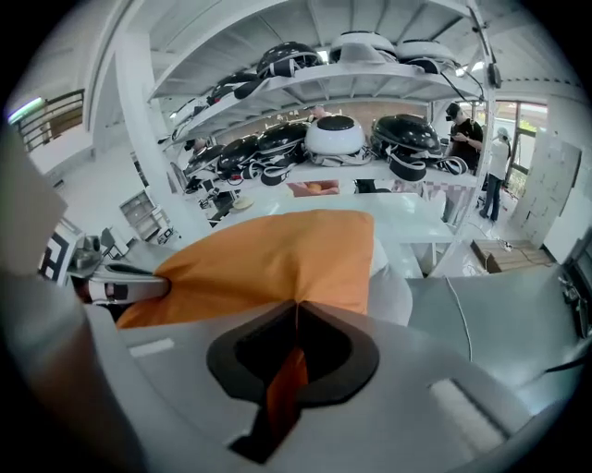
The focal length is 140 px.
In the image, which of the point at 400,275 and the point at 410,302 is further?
the point at 400,275

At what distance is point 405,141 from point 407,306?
68.7cm

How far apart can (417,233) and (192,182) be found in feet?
4.831

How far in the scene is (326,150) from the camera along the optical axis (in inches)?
21.01

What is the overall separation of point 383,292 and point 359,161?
56.2 centimetres

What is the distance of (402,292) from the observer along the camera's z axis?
444 millimetres

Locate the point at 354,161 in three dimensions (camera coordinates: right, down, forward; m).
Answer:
(0.242, -0.317, 0.539)

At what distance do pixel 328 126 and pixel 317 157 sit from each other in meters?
0.151

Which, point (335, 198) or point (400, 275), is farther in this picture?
point (335, 198)

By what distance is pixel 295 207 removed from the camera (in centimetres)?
121.1

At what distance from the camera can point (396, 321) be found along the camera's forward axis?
0.421 m

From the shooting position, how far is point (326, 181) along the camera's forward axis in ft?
5.990

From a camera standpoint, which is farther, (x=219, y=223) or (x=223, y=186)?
(x=219, y=223)

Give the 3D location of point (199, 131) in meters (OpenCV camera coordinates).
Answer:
(-0.730, -0.757, 0.758)

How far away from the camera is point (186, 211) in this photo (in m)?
1.027

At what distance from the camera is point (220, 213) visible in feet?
4.687

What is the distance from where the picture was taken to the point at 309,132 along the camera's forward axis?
0.583 metres

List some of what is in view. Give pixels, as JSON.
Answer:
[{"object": "person", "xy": [466, 128]}]
